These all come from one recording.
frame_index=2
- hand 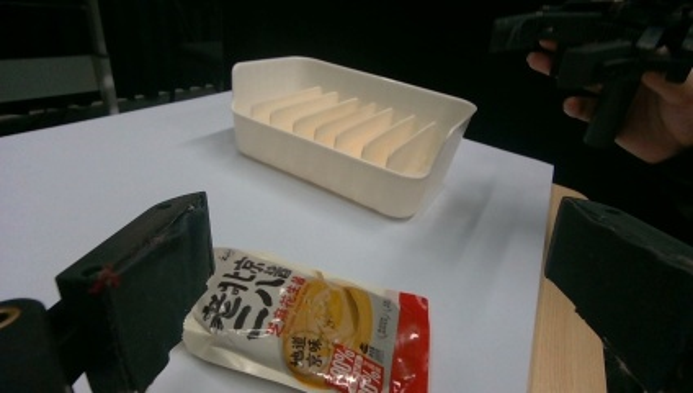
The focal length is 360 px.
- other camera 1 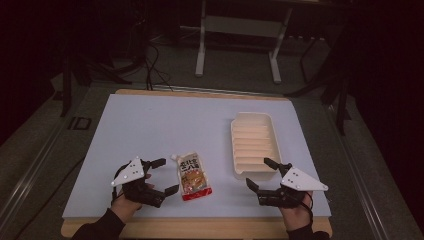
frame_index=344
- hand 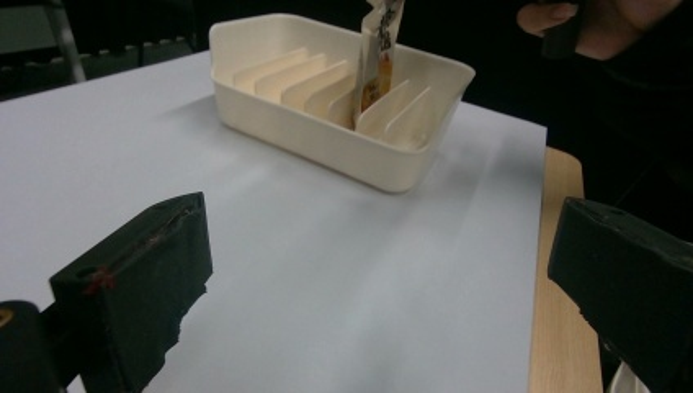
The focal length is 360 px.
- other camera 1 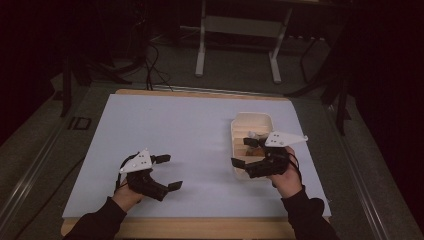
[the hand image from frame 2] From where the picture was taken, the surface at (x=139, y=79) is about 2185mm away.
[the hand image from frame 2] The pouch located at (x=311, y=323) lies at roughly 197mm from the camera.
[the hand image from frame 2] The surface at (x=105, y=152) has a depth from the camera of 359mm.
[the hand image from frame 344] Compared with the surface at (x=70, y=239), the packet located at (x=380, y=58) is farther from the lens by 84mm.
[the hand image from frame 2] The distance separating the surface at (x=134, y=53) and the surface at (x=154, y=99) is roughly 294mm.
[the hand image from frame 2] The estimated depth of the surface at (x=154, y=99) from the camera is 2292mm.
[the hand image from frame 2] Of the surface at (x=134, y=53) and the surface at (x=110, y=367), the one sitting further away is the surface at (x=134, y=53).
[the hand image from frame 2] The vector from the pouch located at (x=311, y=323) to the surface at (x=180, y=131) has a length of 331mm.
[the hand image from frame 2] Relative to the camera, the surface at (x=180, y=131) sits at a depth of 429mm.
